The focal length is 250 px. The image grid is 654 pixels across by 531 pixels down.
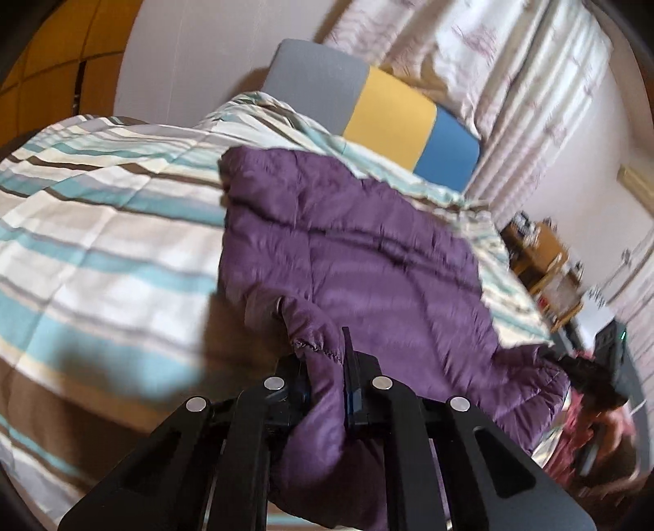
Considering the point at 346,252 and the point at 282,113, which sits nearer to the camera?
the point at 346,252

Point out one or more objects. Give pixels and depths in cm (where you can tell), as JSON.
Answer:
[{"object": "puffy purple quilted jacket", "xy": [368, 261], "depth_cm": 30.3}, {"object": "striped teal-and-brown bedspread", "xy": [102, 228]}]

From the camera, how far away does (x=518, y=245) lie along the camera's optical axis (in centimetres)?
143.7

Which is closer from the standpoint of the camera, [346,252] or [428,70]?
[346,252]

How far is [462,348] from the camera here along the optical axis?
0.885 ft

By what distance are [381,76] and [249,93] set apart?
558 millimetres

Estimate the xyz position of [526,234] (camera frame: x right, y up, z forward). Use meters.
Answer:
(1.529, 0.298, 1.484)

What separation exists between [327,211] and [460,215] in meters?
0.96

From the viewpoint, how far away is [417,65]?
824mm

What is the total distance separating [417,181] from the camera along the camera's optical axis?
3.520ft

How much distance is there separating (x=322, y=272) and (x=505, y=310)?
49.8 cm

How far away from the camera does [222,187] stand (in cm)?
31.5

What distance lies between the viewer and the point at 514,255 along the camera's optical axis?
1.51 meters

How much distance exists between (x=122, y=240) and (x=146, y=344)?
0.12 m

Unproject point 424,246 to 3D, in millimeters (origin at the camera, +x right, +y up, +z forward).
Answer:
(160, 43, 395)

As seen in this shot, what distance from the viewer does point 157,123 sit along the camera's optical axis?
1.00 metres

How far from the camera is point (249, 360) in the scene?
7.15 inches

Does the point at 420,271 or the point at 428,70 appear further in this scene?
the point at 428,70
